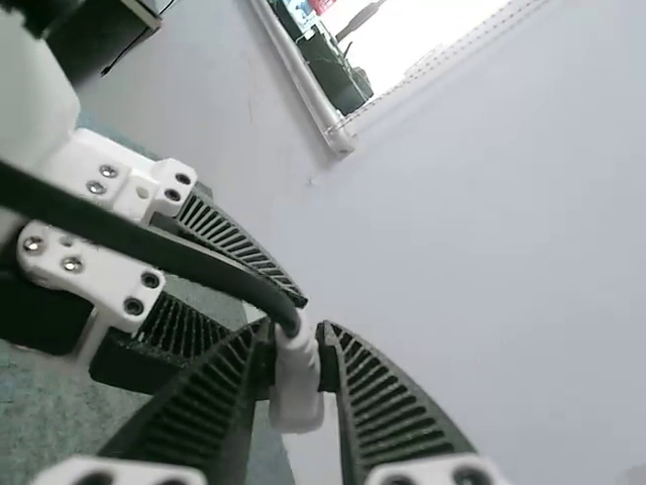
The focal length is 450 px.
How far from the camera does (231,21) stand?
953mm

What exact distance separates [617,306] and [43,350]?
499 mm

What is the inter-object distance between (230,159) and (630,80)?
0.602m

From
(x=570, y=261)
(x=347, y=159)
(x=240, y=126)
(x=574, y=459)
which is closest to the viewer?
(x=574, y=459)

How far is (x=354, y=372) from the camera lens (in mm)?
102

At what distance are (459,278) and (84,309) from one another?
0.473 m

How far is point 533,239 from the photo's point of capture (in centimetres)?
52.1

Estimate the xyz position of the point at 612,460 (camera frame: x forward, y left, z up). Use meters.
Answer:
(0.424, -0.261, -0.202)

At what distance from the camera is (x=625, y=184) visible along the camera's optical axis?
1.631ft

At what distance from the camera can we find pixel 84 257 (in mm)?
130

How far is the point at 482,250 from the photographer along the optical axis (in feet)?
1.785

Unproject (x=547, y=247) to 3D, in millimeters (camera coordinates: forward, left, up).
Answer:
(511, -240, -4)

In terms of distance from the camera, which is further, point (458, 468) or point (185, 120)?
point (185, 120)

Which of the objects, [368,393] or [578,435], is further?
[578,435]

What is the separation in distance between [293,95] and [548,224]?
0.473 m

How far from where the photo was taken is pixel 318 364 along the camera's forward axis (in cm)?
11.6

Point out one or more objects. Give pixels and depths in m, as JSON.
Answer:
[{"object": "plug", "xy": [295, 388], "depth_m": 0.114}]

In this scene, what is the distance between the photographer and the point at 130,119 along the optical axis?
100.6cm
